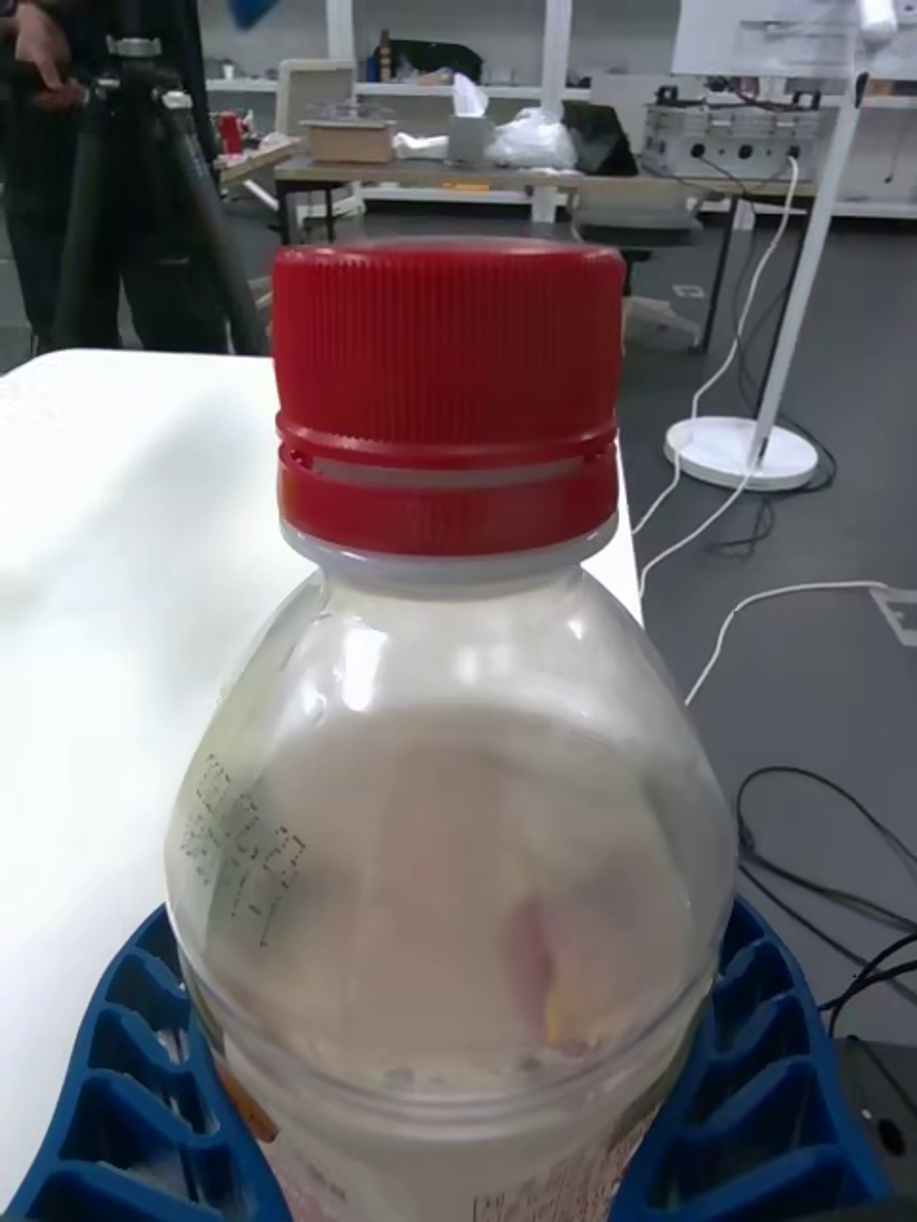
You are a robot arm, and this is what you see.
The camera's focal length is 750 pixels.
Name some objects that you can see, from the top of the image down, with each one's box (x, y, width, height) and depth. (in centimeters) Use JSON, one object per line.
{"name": "black tripod", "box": [53, 0, 214, 355], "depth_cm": 106.5}
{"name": "black bag", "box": [371, 40, 112, 44], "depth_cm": 426.2}
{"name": "white stand", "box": [665, 80, 200, 413], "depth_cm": 227.4}
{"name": "black bag", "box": [564, 101, 76, 77], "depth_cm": 227.9}
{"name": "white plastic bag", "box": [487, 107, 90, 63], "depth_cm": 228.7}
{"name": "red can", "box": [218, 111, 25, 44], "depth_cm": 228.9}
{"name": "tissue box", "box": [447, 115, 46, 51], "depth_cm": 233.0}
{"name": "cardboard box", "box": [306, 122, 88, 42], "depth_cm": 225.3}
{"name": "white plastic bag", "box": [394, 132, 53, 28], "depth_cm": 238.3}
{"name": "black cable", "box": [705, 241, 134, 318], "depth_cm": 201.3}
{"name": "black cable", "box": [734, 766, 183, 240], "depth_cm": 116.2}

